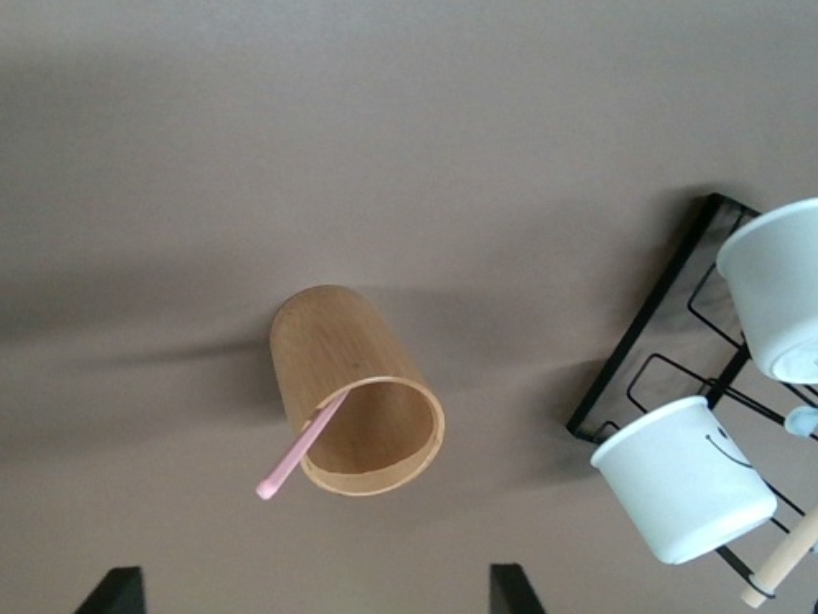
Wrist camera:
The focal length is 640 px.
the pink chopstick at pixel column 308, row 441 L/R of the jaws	left
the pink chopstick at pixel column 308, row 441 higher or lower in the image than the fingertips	higher
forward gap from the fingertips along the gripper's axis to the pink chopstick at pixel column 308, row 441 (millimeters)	129
